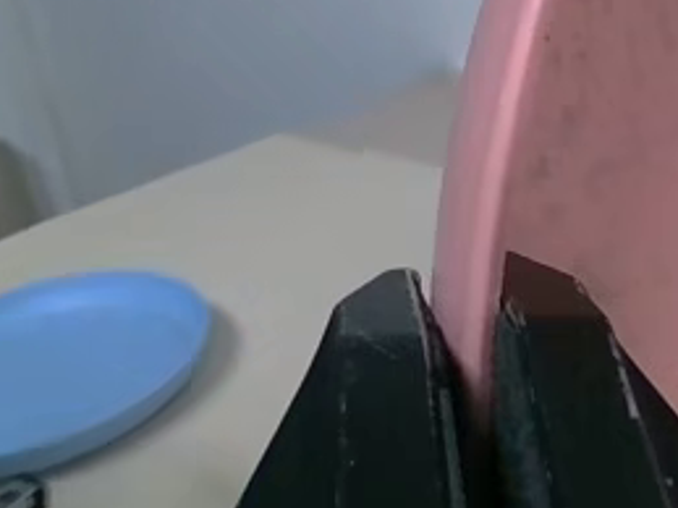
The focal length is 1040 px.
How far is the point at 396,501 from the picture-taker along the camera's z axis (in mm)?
65

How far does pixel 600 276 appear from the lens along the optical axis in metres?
0.106

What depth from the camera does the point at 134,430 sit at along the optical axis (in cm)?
51.2

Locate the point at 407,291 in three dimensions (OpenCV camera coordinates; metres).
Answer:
(0.005, 0.003, 0.081)

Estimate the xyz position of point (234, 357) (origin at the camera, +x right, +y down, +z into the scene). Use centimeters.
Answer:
(-5.6, 5.6, 56.3)

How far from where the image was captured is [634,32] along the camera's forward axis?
0.345 feet

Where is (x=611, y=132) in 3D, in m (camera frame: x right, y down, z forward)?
(0.028, -0.012, 0.105)

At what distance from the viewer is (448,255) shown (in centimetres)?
8.0

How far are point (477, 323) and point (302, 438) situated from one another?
0.055 ft

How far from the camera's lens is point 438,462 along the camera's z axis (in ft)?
0.220

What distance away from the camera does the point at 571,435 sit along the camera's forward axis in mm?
68

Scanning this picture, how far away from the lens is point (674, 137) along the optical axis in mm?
112

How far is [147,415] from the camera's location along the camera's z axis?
513 millimetres
